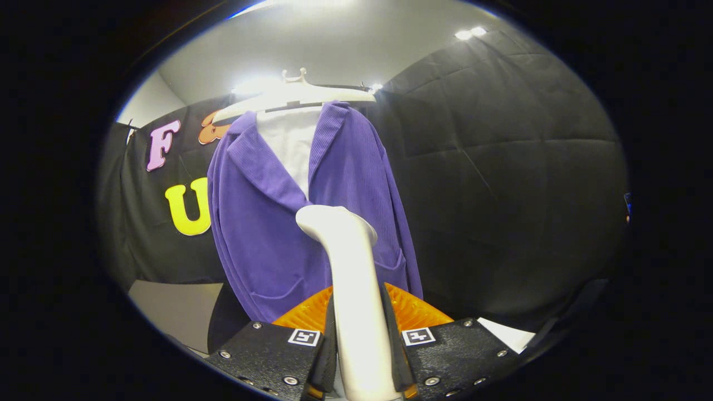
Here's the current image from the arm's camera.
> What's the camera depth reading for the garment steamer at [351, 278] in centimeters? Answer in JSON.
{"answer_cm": 11.4}
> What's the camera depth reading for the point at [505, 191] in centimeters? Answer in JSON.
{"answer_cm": 45.7}
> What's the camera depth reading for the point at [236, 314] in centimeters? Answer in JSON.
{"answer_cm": 31.4}
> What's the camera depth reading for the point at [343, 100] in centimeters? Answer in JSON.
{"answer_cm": 34.7}
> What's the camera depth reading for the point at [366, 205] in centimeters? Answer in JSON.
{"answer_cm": 33.7}
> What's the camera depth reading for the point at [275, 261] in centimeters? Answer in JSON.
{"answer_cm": 28.0}
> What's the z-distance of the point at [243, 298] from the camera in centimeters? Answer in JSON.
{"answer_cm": 29.2}
